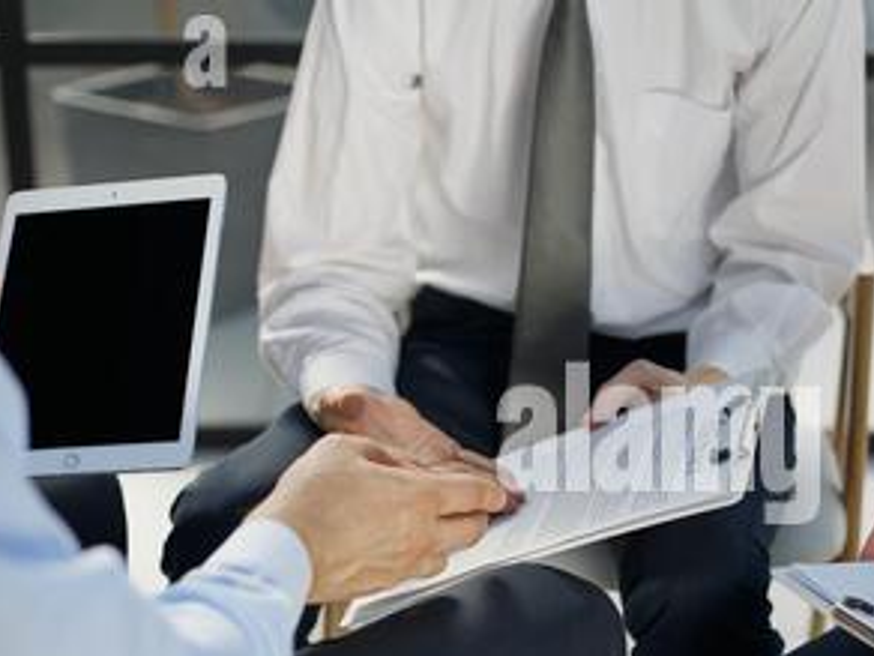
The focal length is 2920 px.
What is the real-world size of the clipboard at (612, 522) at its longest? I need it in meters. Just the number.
0.32
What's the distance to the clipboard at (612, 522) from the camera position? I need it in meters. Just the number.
1.95
